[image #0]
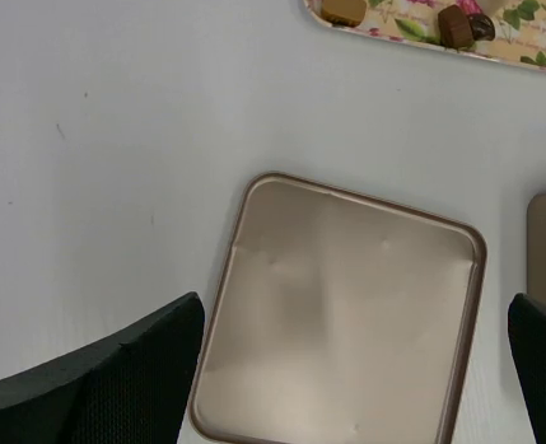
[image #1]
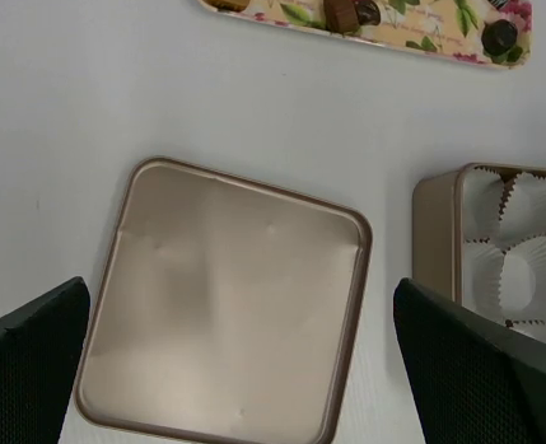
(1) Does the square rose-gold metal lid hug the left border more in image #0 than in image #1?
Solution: no
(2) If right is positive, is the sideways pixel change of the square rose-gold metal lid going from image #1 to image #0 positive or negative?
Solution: positive
